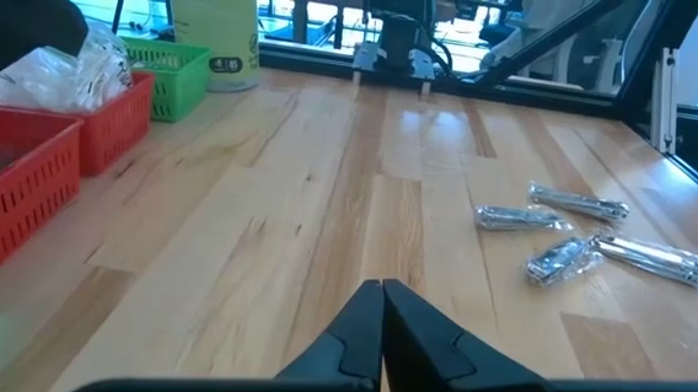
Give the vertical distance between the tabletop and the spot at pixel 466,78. 2.2 cm
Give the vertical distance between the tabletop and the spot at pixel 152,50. 4.7 cm
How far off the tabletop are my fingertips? 10.3 cm
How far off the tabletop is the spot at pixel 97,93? 6.5 cm
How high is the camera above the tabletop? 18.1 cm
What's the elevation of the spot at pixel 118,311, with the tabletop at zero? 0.0 cm
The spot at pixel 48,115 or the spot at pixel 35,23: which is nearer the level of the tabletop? The spot at pixel 48,115
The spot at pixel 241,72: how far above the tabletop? 2.6 cm
